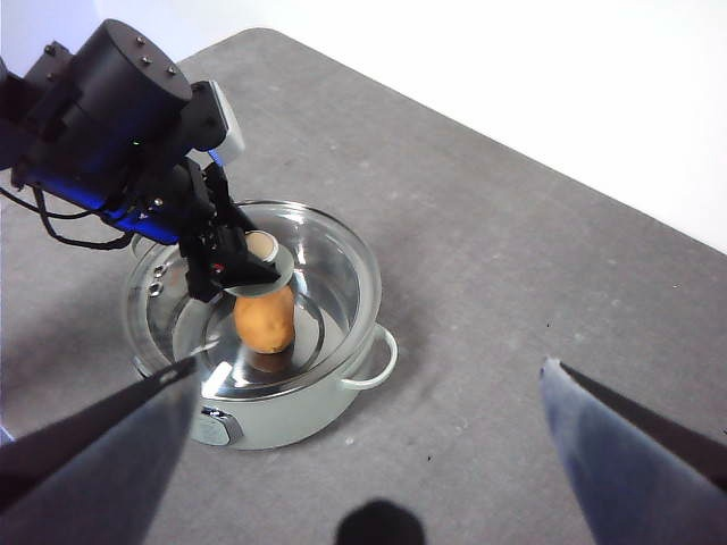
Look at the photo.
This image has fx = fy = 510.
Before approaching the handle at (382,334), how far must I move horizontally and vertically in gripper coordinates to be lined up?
1.0cm to the right, 16.5cm down
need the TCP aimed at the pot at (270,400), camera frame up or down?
down
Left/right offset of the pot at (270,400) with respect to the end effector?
8.5cm to the left
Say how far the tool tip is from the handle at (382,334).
36.6cm
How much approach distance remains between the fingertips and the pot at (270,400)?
25.0cm
